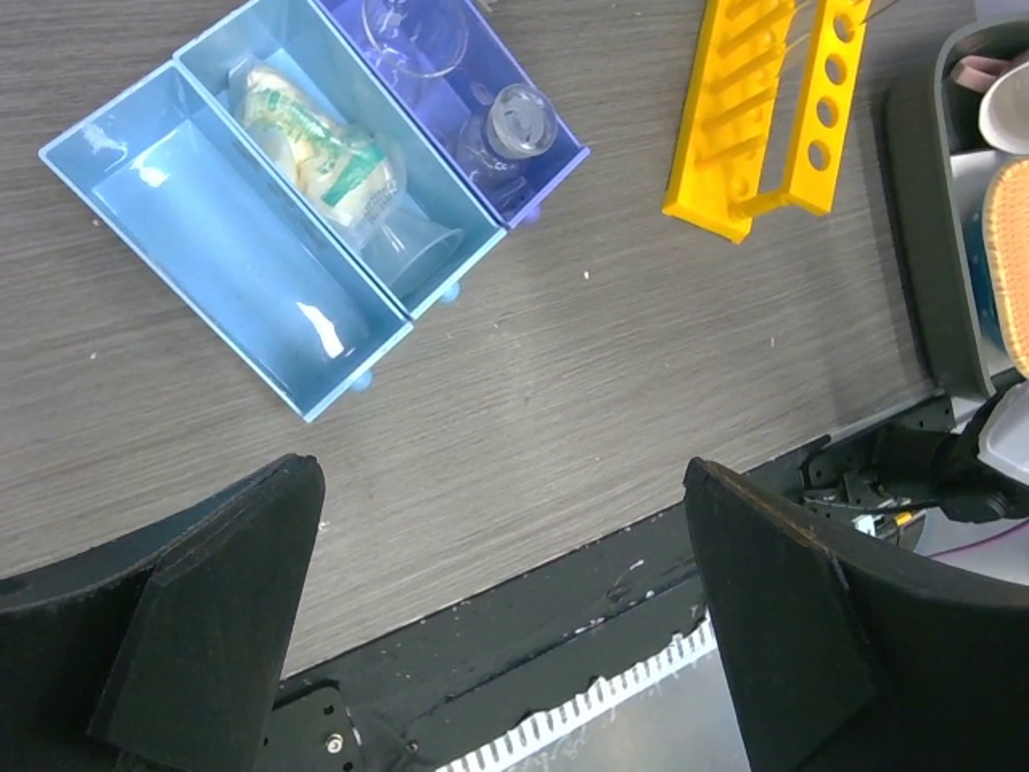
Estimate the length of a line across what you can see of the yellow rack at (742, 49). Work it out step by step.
True size ≈ 11.9 cm
Edges: (686, 98), (846, 130)
Size in pixels = √((846 - 686)² + (130 - 98)²) = 163 px
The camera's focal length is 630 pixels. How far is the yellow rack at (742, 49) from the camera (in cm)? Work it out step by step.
Distance from the camera = focal length × true size / size in pixels = 630 × 11.9 / 163 = 46.0 cm
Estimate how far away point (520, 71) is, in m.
0.35
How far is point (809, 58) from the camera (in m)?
0.43
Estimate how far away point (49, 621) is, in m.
0.06
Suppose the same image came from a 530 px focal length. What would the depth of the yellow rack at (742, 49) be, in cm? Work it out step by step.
Distance from the camera = focal length × true size / size in pixels = 530 × 11.9 / 163 = 38.7 cm
